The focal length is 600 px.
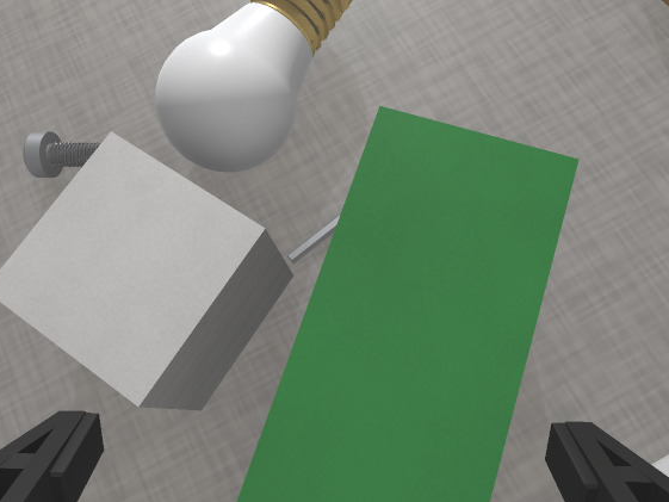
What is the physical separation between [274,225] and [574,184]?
9.5 cm

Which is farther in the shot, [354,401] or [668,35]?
[668,35]

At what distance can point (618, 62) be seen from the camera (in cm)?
20.0

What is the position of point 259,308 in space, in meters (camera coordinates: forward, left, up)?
(0.175, 0.022, -0.017)

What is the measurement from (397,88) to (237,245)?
9.3 centimetres

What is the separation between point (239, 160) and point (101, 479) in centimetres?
10.2

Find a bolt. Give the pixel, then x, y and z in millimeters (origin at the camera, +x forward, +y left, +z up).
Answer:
[54, 154], at (195, 92, 32)

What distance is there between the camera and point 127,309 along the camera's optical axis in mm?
139

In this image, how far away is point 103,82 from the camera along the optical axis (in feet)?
0.70

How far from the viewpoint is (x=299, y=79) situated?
7.15 inches

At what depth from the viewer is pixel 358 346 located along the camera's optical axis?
11.5 cm

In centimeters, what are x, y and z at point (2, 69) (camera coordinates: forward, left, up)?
(21.8, 12.1, 6.6)

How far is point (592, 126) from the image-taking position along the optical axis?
195 mm

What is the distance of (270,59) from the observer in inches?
6.71

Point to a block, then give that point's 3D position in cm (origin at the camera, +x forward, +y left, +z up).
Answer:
(413,333), at (11.5, -1.5, -1.6)

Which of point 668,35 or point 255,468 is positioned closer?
point 255,468

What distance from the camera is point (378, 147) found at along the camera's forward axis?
0.413 ft

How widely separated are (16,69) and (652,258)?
0.23m

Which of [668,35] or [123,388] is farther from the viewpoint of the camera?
[668,35]

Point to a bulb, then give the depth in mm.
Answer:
[252, 67], 165 mm
